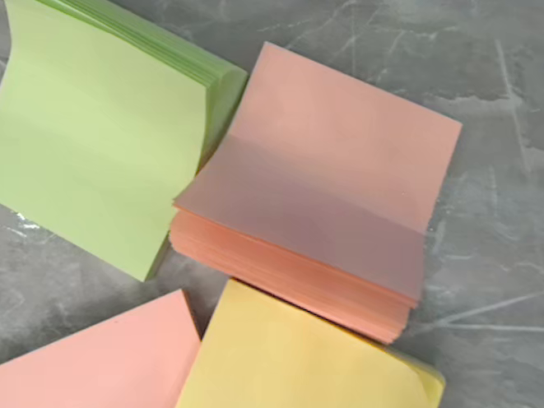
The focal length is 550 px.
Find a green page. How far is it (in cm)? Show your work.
Position in the image: (95, 139)
Opposite edges: (37, 223), (118, 36)
Size in pixels = sqrt((118 - 37)^2 + (223 - 36)^2) = 204 px
Physical size ≈ 7.2 cm
Depth = focal length * physical size / size in pixels = 550 * 7.2 / 204 = 19.4 cm
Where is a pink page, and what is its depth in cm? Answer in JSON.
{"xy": [95, 386], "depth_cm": 18.4}
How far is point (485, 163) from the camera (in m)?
0.202
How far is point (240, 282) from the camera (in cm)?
18.5
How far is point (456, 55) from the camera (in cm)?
20.8
